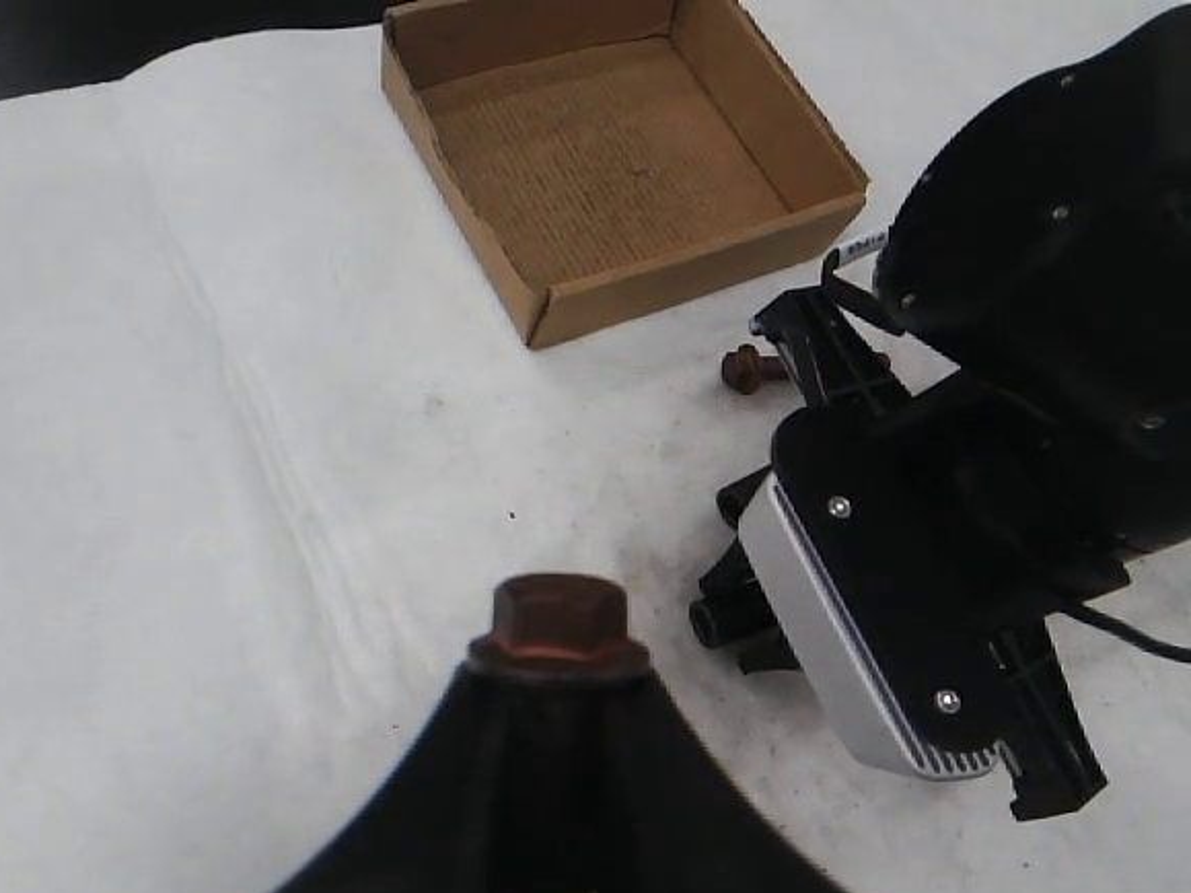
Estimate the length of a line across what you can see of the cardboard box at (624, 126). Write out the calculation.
True size ≈ 16.7 cm
Edge pixels: (438, 189), (791, 70)
Size in pixels = sqrt((791 - 438)^2 + (189 - 70)^2) = 373 px
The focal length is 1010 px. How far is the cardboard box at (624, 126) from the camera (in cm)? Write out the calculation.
Depth = focal length * true size / size in pixels = 1010 * 16.7 / 373 = 45.2 cm
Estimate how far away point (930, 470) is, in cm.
23.6
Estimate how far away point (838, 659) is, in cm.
22.1
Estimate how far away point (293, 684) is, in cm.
32.7
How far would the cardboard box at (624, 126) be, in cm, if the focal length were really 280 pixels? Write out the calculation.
Depth = focal length * true size / size in pixels = 280 * 16.7 / 373 = 12.5 cm
